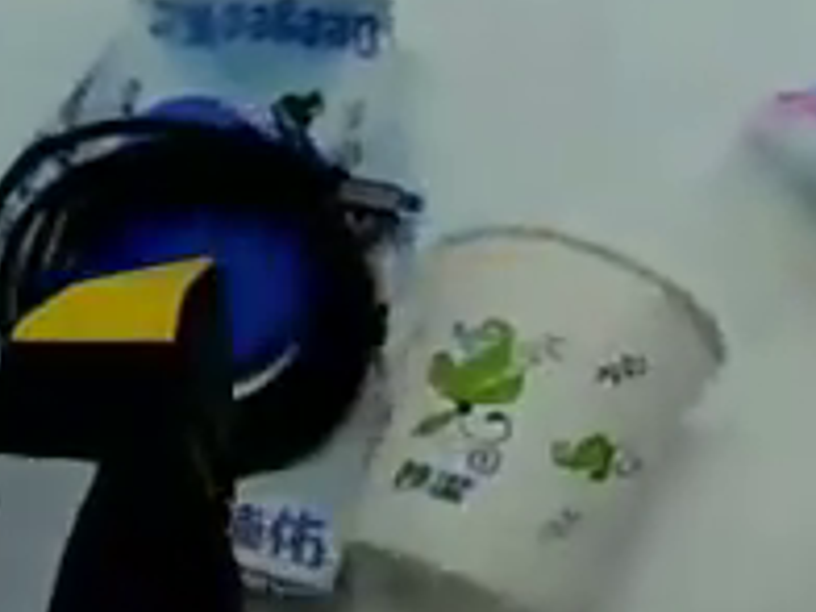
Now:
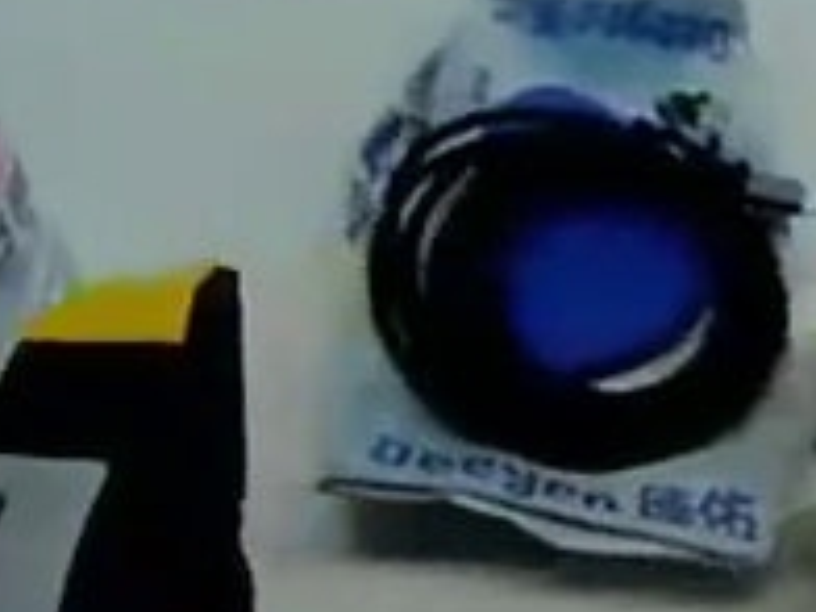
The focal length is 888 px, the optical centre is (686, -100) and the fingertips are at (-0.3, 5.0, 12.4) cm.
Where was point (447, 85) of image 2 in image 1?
[95, 101]
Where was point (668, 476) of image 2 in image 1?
[245, 494]
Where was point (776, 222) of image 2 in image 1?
[381, 229]
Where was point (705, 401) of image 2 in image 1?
[284, 419]
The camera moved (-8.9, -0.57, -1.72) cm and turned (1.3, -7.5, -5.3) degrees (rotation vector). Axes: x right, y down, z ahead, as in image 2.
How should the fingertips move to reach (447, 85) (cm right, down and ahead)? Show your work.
In image 1: (95, 101)
Lens distortion: too large to triangulate
Depth by eye ≈ 28.2 cm
Right of the camera ≈ -7.9 cm
Down from the camera ≈ 6.1 cm
Offset = (right, down, depth) − fingertips = (-7.9, 6.1, 28.2) − (-0.3, 5.0, 12.4) = (-7.6, 1.1, 15.8) cm
Would the fingertips close on that exact spot? no
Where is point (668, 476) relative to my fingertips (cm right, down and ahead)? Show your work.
In image 1: (245, 494)
Lens distortion: too large to triangulate
Depth by eye ≈ 17.8 cm
Right of the camera ≈ -0.4 cm
Down from the camera ≈ 13.6 cm
Offset = (right, down, depth) − fingertips = (-0.4, 13.6, 17.8) − (-0.3, 5.0, 12.4) = (-0.1, 8.6, 5.4) cm
Would the fingertips close on that exact spot? no
